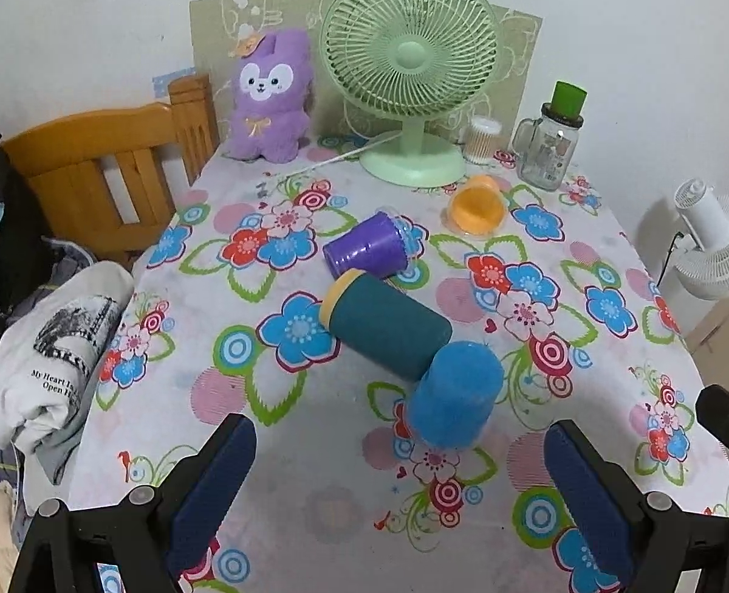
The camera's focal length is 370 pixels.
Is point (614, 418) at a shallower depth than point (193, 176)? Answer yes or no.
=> yes
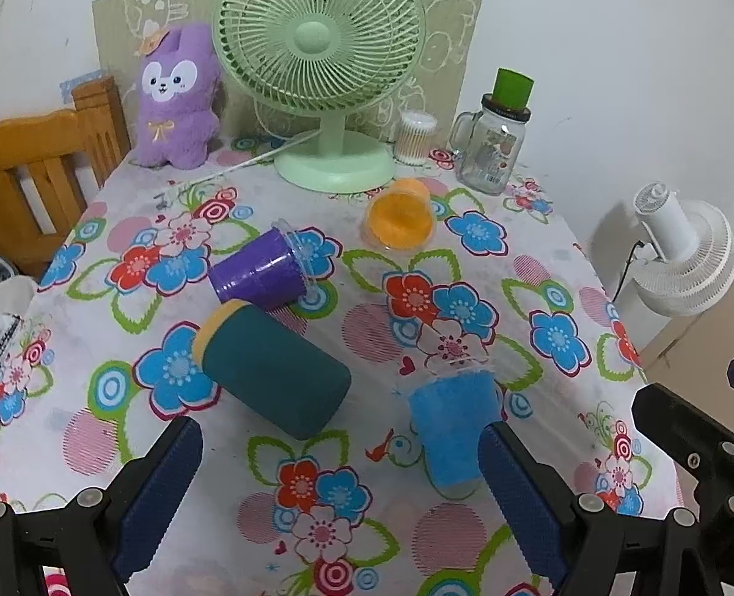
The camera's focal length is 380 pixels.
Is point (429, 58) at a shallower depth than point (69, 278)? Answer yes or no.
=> no
